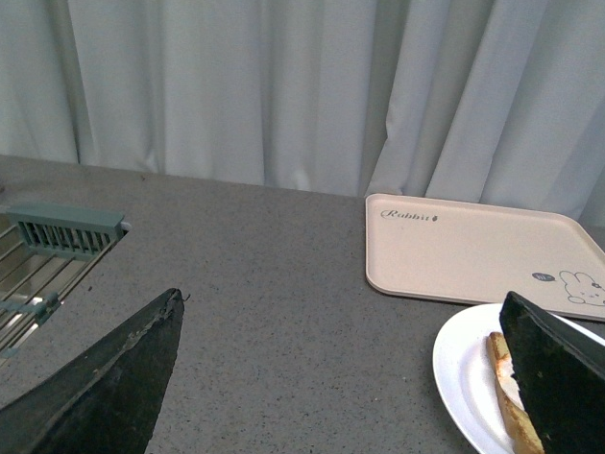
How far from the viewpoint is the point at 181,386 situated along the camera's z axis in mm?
371

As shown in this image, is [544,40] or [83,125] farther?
[83,125]

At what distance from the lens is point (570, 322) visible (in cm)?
46.3

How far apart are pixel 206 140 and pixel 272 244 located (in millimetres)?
263

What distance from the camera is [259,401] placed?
0.36 meters

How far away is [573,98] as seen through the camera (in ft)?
1.89

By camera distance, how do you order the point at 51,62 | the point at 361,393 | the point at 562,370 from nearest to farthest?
the point at 562,370, the point at 361,393, the point at 51,62

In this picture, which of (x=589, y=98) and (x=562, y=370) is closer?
(x=562, y=370)

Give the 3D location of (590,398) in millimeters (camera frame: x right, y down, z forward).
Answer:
(53, 32, 70)

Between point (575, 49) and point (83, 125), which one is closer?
point (575, 49)

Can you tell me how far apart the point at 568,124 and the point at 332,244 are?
0.41 metres

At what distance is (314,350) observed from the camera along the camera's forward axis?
41.7 cm

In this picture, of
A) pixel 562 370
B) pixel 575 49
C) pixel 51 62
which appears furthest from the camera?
pixel 51 62

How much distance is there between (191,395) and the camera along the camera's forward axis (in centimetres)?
36.4

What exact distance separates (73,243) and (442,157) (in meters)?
0.63

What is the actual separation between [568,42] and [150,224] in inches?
26.70

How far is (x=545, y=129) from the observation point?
23.88 inches

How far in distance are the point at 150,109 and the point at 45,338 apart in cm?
45.6

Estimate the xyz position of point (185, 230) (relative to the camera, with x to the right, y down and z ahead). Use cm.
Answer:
(-18.4, 0.6, 60.5)

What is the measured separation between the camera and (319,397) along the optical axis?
0.37 metres

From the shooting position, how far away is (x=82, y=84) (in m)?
0.70

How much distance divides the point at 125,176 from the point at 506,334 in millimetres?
776

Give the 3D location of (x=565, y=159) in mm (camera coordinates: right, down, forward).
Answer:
(434, -111, 628)
